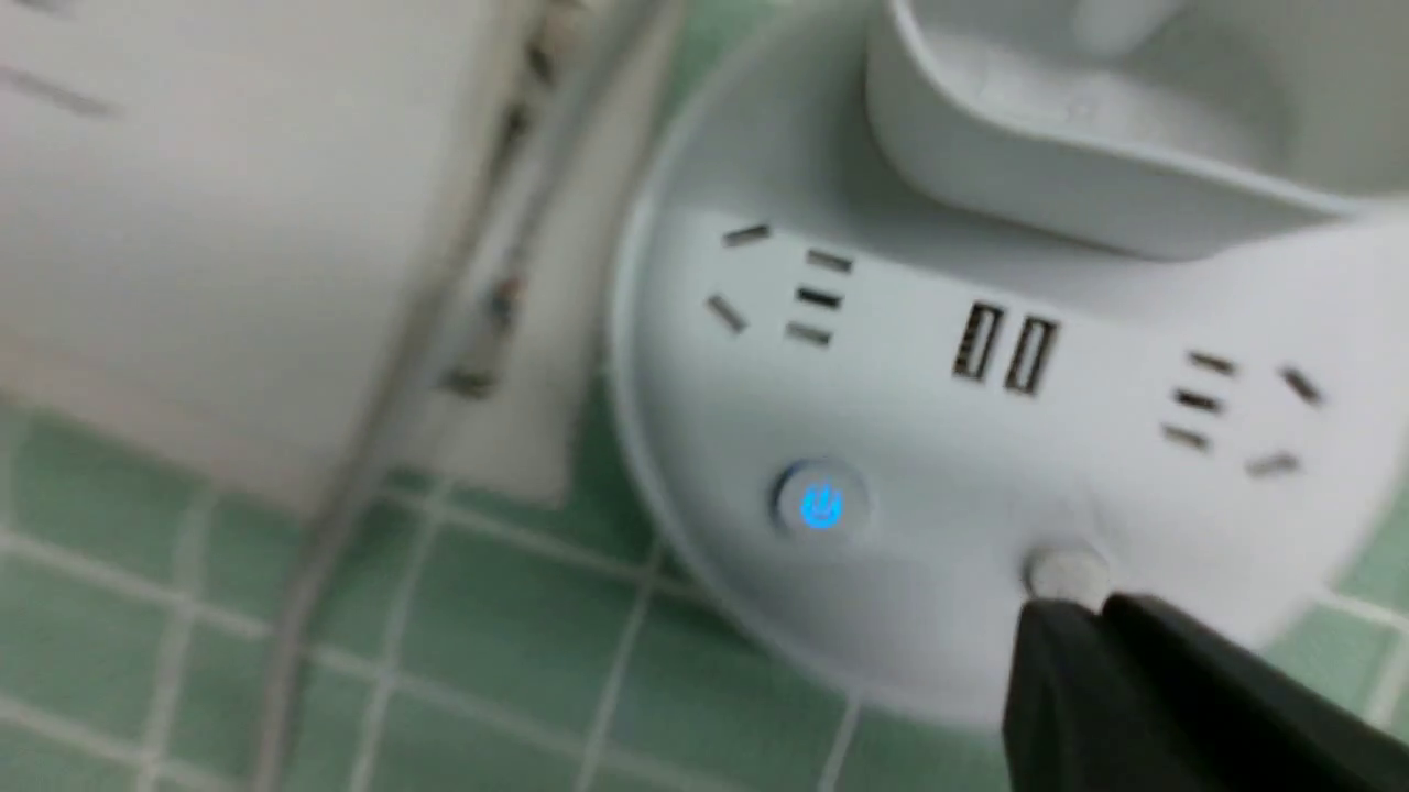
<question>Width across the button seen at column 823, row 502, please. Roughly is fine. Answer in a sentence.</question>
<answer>Measured across, the button seen at column 823, row 502 comes to 16 mm.</answer>
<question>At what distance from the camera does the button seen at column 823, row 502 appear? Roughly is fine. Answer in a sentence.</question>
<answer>From the viewpoint of this photo, the button seen at column 823, row 502 is 170 mm away.</answer>
